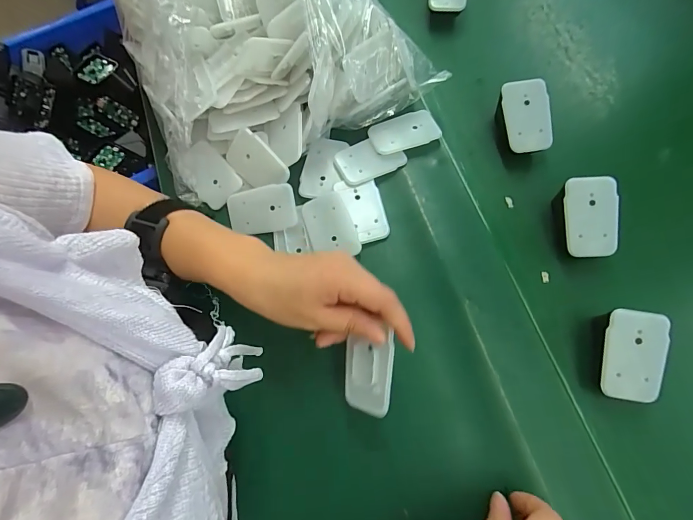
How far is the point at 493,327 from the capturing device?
343 millimetres

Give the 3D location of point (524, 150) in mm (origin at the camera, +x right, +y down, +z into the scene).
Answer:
(172, -106, 359)

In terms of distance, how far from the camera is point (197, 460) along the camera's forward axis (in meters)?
0.20

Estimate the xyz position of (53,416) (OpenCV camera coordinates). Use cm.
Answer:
(-12.6, 6.7, 16.0)

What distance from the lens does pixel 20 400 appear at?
15.2 cm

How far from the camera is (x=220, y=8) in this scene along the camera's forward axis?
35.7cm

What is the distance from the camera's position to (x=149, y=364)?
0.20m

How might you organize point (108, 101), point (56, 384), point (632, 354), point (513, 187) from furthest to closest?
point (108, 101) > point (513, 187) > point (632, 354) > point (56, 384)

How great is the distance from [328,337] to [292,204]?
14.1 cm

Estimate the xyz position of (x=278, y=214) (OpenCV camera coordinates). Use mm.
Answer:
(-67, -45, 365)

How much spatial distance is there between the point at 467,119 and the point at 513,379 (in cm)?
26.1

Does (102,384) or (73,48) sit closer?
(102,384)

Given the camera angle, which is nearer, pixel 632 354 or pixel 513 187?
pixel 632 354

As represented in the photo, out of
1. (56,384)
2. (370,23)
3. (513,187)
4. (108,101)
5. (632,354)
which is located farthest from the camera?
(108,101)

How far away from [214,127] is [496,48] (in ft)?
1.04

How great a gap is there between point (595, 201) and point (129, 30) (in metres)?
0.49

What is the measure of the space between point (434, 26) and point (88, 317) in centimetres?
44.2

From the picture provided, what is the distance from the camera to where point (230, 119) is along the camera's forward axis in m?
0.38

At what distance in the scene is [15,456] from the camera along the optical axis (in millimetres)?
143

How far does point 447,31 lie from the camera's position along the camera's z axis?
1.389ft

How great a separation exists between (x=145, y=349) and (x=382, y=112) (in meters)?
0.30

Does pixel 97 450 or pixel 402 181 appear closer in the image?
pixel 97 450

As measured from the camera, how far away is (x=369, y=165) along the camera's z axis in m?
0.37
